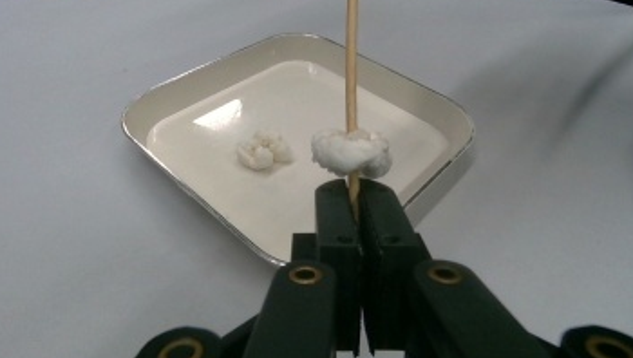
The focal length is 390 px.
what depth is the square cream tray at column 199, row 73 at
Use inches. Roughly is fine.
~9 inches
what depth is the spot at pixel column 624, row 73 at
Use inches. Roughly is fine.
~12 inches
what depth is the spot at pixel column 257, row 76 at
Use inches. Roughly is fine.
~10 inches
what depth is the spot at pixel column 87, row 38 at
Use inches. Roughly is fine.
~11 inches
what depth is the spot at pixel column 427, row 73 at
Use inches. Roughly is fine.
~11 inches
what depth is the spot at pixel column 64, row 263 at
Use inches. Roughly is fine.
~6 inches
